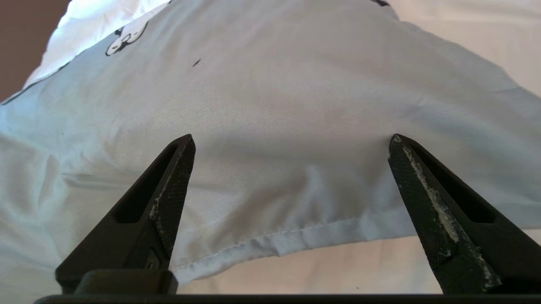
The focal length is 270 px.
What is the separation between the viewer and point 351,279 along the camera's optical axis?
0.732 feet

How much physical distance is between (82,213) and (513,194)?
0.24 meters

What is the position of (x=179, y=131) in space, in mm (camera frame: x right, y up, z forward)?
(-55, 13, 160)

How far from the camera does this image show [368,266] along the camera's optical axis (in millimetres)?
223

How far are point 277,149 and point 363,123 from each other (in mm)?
44

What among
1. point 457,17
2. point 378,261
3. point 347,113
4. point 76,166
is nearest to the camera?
point 347,113

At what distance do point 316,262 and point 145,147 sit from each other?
0.17 metres

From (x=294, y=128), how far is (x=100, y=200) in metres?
0.13

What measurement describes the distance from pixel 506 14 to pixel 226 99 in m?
0.32

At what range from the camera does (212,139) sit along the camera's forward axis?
0.15 m

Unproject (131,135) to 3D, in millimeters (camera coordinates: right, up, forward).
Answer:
(-89, 12, 170)

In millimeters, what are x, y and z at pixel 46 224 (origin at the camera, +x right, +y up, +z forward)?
(-152, -48, 181)

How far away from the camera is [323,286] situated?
0.23 metres

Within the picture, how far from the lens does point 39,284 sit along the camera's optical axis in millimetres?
194

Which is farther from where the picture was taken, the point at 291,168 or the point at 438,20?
the point at 438,20

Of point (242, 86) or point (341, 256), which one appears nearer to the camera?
point (242, 86)

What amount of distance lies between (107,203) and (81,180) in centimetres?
2.4

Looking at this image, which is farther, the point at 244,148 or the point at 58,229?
the point at 58,229

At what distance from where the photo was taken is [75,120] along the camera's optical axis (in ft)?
0.63

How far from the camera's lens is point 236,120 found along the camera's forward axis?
15.0 cm

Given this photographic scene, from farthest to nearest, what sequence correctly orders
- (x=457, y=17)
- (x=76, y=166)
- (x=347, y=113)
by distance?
(x=457, y=17) → (x=76, y=166) → (x=347, y=113)

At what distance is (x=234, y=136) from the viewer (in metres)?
0.15

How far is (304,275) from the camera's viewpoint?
0.784 ft
